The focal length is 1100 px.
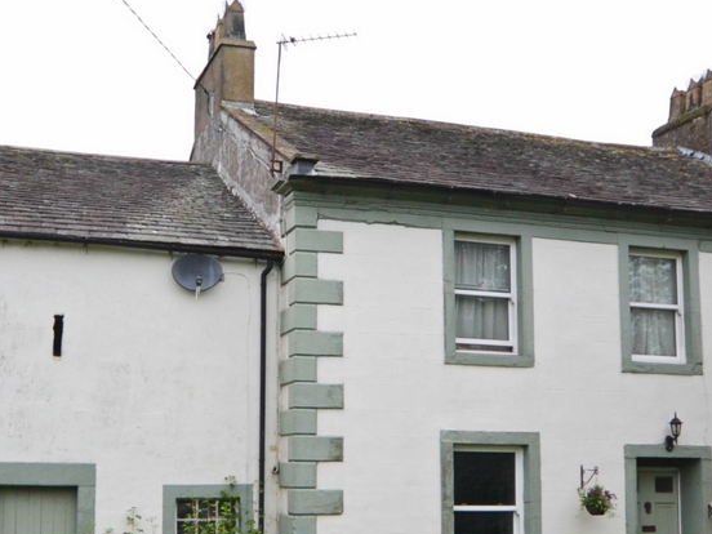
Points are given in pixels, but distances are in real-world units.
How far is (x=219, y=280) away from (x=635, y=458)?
19.4 ft

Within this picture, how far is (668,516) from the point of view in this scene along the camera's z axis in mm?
14527

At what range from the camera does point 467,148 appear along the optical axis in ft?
53.6

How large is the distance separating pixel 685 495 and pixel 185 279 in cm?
731

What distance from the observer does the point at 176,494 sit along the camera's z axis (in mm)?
13466

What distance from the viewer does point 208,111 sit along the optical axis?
61.1 ft

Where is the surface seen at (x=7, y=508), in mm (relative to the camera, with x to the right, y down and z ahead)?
(-4120, 2875, 13101)

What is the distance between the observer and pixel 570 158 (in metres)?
16.9

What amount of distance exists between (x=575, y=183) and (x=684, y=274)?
6.42 ft

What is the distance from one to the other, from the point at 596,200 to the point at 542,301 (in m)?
1.51

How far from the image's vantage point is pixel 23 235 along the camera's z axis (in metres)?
13.5

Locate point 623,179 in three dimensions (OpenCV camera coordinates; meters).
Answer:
(3.91, -1.26, 16.00)

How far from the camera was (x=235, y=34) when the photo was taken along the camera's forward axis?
59.2 ft

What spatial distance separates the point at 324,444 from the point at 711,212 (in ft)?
20.6

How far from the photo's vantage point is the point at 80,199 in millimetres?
14906

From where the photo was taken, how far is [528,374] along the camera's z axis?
46.0 ft

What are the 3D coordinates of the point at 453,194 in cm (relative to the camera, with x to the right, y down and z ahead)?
(125, -91, 1408)
